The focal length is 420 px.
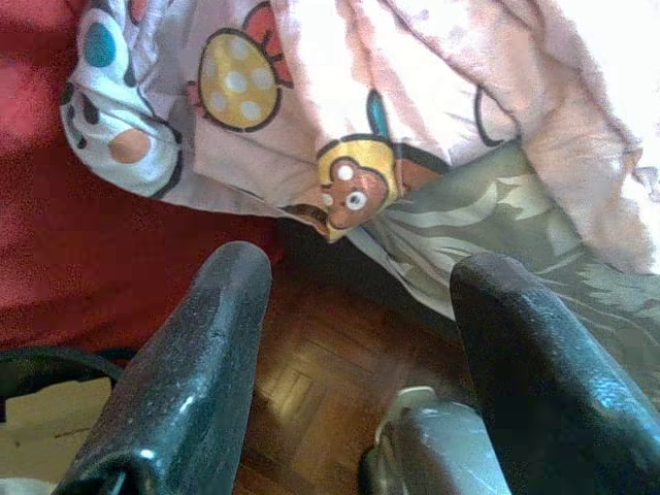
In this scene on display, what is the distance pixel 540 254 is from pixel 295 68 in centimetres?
22.4

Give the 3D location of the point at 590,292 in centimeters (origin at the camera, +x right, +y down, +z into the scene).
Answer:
(20.4, 3.5, 32.5)

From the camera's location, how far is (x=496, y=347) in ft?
0.26

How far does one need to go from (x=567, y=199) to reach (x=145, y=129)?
30.1 cm

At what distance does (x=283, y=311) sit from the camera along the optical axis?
2.207ft

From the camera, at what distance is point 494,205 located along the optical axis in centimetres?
30.0

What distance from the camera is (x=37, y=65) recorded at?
27.8 cm

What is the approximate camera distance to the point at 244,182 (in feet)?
1.06

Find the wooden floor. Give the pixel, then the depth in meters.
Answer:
(310, 383), 0.635 meters

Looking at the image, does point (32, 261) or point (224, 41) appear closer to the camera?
point (224, 41)

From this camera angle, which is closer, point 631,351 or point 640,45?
point 640,45

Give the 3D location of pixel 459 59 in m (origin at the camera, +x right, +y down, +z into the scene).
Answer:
(0.082, -0.121, 0.264)

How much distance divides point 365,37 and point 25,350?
0.40 metres

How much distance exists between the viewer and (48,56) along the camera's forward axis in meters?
0.28

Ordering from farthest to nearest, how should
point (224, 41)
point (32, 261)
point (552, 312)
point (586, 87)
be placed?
point (32, 261), point (224, 41), point (586, 87), point (552, 312)

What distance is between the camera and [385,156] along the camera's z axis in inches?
10.29

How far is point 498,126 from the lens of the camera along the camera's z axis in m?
0.27

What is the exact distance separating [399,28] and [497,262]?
0.22 metres
